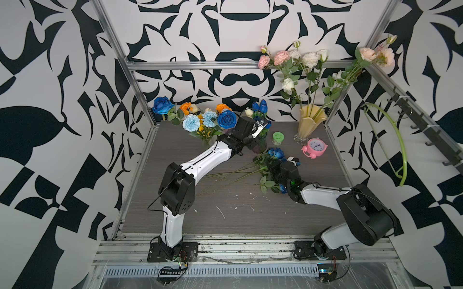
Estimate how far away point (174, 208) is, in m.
0.500
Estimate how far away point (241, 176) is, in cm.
96.0
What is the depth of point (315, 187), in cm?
62.7
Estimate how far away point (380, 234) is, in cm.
44.4
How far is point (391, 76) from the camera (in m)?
0.782
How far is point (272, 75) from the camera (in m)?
1.024
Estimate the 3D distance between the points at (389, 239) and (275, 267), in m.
0.520
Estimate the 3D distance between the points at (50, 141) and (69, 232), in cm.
32.5
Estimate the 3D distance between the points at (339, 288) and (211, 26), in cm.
118.5
